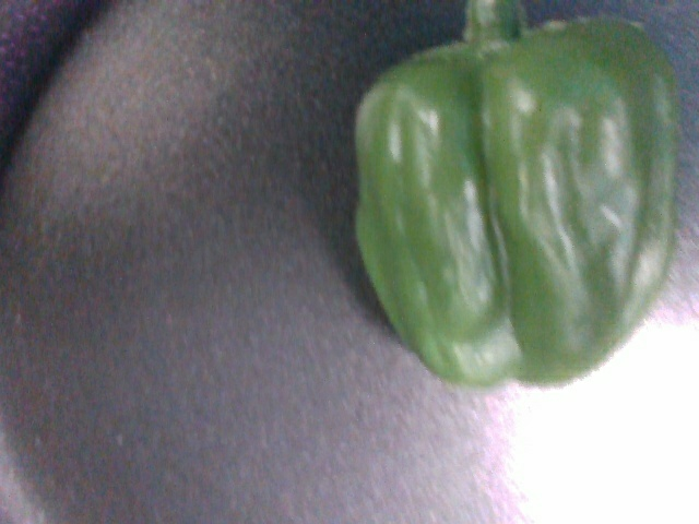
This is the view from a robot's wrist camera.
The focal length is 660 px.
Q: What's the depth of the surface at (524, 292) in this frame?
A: Approximately 10.0 cm.
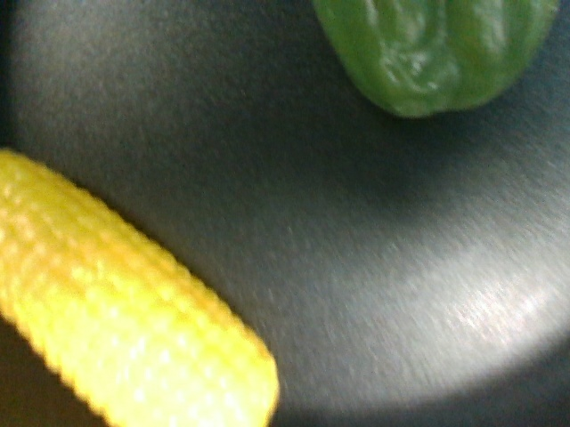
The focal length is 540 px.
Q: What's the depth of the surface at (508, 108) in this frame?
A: Approximately 13.6 cm.
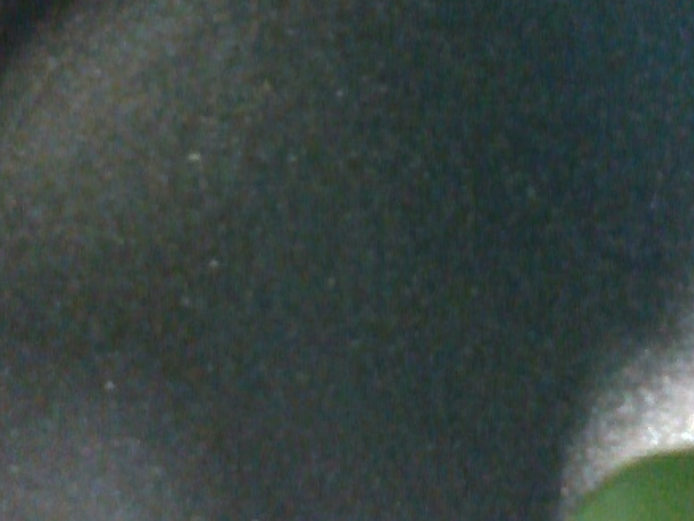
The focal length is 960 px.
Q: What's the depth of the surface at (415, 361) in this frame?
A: Approximately 10.7 cm.
